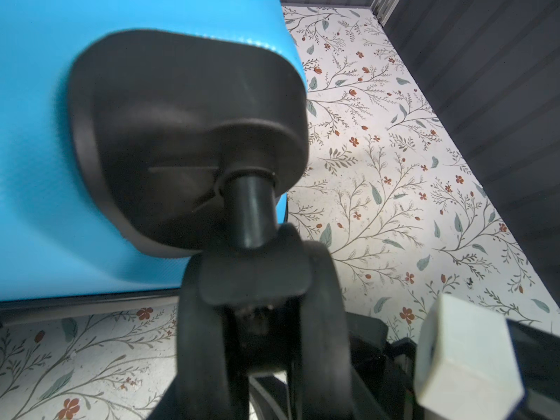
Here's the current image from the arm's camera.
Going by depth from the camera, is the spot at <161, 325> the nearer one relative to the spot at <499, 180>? yes
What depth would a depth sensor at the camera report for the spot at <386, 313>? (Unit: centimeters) 30.5 cm
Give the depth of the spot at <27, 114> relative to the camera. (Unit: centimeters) 5.4 cm
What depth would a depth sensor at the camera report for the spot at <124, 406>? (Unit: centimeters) 20.4 cm
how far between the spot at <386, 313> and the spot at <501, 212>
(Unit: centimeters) 35.5 cm
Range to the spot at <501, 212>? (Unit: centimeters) 47.8 cm
